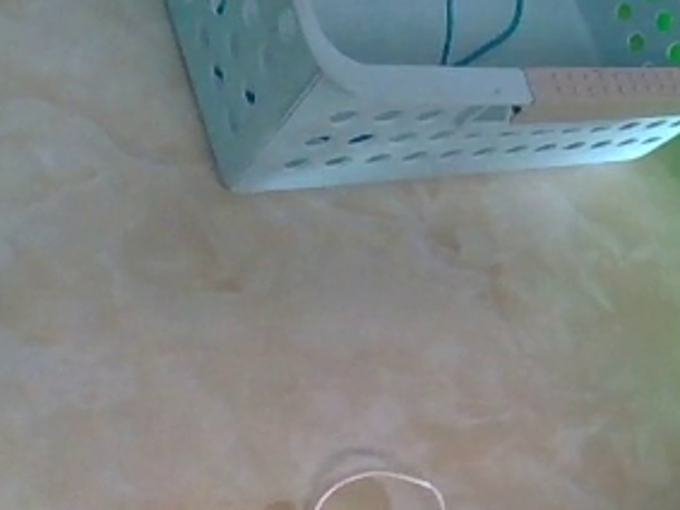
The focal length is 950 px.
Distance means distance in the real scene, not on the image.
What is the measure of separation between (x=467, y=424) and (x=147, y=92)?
0.14 meters

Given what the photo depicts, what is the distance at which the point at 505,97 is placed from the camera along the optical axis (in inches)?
9.96

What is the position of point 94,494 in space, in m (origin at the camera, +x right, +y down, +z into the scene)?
(-0.063, 0.062, 0.247)

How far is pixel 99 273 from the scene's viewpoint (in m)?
0.27

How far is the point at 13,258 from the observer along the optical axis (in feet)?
0.86

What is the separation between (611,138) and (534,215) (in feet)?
0.13

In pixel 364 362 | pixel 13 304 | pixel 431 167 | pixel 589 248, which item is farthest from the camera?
pixel 589 248

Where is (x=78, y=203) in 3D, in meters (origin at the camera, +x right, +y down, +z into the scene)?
(-0.074, -0.014, 0.278)

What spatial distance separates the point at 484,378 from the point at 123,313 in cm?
12.1

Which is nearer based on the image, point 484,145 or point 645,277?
point 484,145

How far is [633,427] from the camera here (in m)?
0.34

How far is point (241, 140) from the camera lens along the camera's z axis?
28.1 centimetres

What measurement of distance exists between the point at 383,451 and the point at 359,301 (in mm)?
49

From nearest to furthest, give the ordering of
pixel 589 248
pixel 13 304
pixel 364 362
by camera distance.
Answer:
pixel 13 304
pixel 364 362
pixel 589 248

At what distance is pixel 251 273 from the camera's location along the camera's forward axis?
293 mm

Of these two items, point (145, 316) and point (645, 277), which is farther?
point (645, 277)

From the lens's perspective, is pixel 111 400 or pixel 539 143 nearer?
pixel 111 400

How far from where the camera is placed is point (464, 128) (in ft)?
0.96

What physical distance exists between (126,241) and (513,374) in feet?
0.44

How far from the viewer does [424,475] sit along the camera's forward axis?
29.1 centimetres

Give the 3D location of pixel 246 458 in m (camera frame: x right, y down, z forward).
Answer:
(-0.026, 0.057, 0.268)

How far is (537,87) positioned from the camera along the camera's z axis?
0.26m
